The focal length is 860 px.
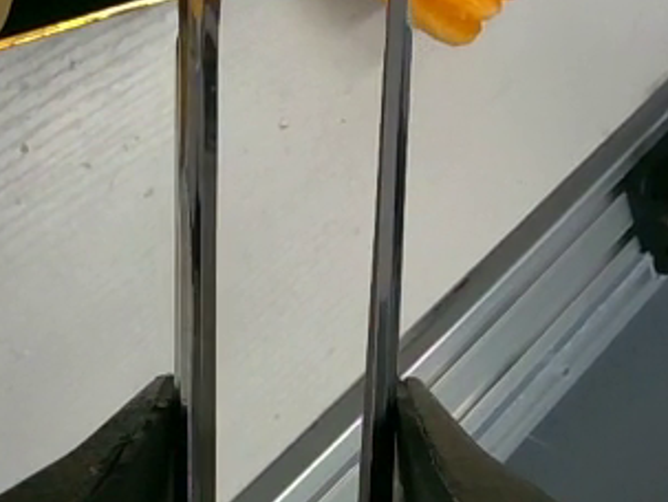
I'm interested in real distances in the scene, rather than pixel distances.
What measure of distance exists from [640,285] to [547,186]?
10.5cm

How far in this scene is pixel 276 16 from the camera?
1.002 ft

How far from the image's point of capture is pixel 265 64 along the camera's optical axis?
0.307 metres

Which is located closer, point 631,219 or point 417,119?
point 417,119

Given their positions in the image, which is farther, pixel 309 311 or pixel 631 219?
pixel 631 219

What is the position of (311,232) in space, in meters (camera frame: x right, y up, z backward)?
(-0.009, 0.007, -0.336)

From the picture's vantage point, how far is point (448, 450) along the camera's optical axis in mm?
109

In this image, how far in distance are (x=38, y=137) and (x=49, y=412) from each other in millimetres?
91

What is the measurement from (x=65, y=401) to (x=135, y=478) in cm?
19.9

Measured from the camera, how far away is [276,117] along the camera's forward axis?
315mm

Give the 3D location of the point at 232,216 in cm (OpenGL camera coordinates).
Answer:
(-3.7, 1.2, -31.2)

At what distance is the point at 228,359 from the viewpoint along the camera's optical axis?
325 millimetres

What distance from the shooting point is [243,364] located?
330mm

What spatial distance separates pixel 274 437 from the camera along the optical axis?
1.139 ft

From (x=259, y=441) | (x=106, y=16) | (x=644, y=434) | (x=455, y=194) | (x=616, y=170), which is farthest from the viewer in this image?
(x=644, y=434)

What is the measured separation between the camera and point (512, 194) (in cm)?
40.5

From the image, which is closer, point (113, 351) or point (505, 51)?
point (113, 351)

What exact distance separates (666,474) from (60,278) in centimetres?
42.4

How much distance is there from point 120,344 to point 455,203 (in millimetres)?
163

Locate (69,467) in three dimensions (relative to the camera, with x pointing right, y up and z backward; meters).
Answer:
(-0.031, -0.025, -0.101)

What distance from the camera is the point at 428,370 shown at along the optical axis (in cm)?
39.0

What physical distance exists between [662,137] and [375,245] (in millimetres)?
207

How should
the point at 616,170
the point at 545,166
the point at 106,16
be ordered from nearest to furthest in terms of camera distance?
1. the point at 106,16
2. the point at 545,166
3. the point at 616,170
